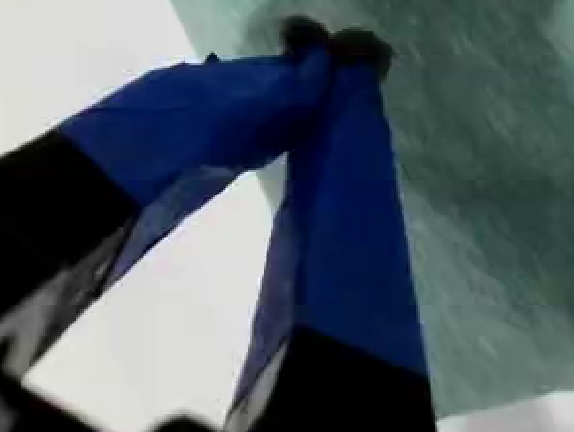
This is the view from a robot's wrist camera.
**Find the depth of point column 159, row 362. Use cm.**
26 centimeters

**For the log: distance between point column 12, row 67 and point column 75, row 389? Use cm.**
10 centimeters

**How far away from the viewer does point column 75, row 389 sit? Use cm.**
29 centimeters

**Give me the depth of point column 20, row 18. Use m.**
0.26 meters

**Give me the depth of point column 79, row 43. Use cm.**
25 centimeters

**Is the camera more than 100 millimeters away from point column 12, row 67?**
Yep

